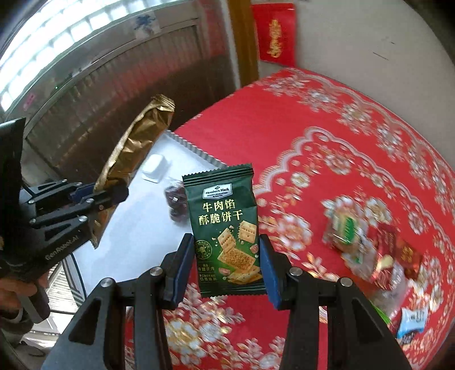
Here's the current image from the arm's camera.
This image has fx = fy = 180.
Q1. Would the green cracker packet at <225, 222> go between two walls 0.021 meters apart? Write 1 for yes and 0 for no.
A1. 0

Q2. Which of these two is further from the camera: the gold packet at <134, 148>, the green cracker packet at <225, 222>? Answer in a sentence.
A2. Out of the gold packet at <134, 148> and the green cracker packet at <225, 222>, the one further from the camera is the gold packet.

